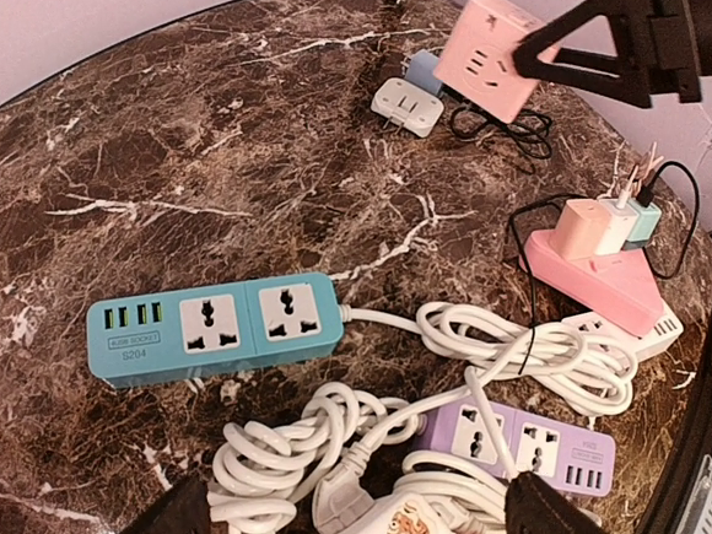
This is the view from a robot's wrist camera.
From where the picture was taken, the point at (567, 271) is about 12.4 inches away.
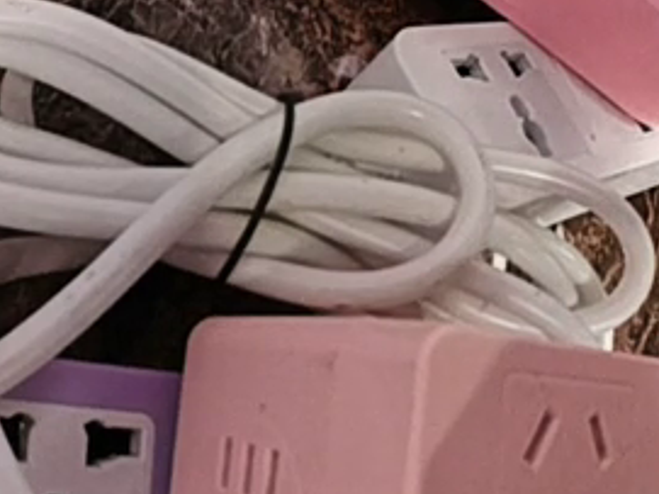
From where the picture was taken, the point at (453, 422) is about 3.7 inches away.
